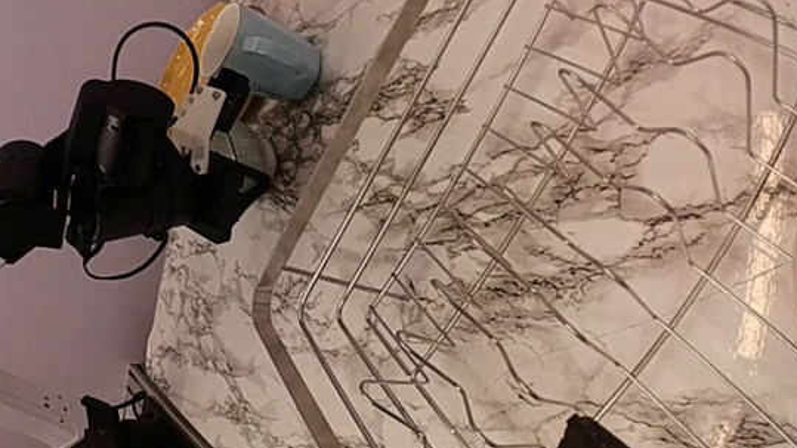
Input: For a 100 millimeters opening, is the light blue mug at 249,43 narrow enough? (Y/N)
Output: Y
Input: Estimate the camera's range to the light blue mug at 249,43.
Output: 0.457 meters
